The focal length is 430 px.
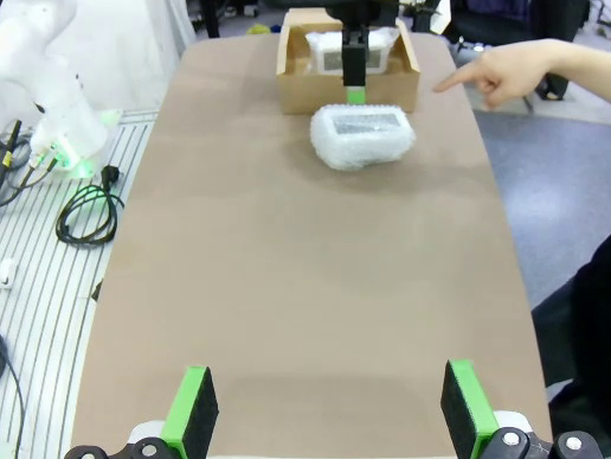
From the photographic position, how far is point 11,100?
187.1 cm

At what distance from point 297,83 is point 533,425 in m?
0.624

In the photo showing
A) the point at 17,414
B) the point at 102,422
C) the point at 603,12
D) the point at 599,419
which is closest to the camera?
the point at 102,422

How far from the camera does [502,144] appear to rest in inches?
78.69

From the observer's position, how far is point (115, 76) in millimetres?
1908

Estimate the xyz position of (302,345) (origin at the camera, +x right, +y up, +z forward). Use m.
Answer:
(-0.004, -0.141, 0.512)

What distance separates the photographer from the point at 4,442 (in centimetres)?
54.7

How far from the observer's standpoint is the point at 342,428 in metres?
0.448

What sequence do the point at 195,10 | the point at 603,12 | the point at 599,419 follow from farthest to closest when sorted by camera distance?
1. the point at 603,12
2. the point at 195,10
3. the point at 599,419

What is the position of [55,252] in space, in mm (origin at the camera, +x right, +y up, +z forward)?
(-514, -40, 783)

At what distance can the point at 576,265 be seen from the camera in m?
1.583

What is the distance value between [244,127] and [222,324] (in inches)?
14.53

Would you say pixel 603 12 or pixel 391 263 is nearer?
pixel 391 263

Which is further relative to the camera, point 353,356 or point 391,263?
point 391,263

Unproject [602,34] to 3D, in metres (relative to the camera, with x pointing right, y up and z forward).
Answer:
(2.484, 1.696, 2.783)

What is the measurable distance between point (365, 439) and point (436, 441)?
0.082m

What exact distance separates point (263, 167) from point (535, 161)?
5.735ft

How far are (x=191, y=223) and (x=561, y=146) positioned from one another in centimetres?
210.5

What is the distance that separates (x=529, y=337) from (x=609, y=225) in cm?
167.1

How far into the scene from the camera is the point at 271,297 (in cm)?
55.3

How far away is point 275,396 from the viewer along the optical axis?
1.560 feet

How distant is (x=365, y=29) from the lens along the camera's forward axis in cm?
47.9

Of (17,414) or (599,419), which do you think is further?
(17,414)
